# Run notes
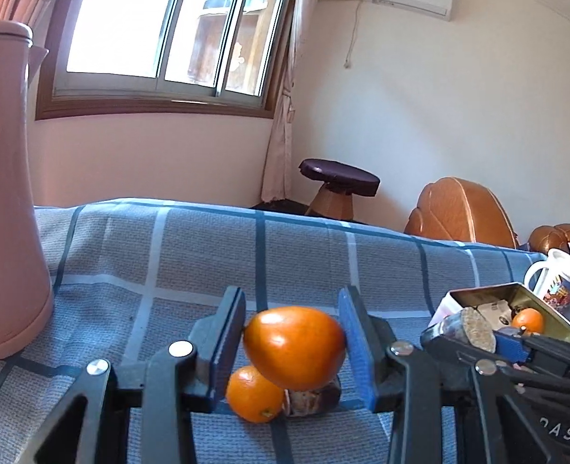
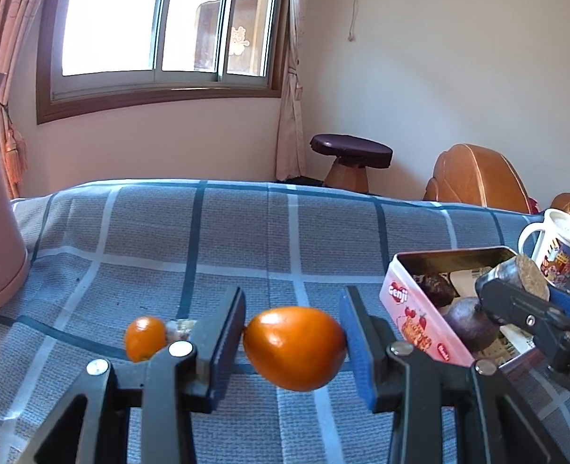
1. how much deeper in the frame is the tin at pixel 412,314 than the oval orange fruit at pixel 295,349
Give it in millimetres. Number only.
123
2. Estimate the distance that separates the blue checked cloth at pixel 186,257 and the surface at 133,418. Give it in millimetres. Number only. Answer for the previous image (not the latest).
158
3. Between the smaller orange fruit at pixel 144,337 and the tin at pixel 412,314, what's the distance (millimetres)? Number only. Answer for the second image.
204
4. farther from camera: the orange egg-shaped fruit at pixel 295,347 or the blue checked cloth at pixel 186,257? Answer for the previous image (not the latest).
blue checked cloth
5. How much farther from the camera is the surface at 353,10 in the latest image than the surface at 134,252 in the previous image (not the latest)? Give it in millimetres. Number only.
1619
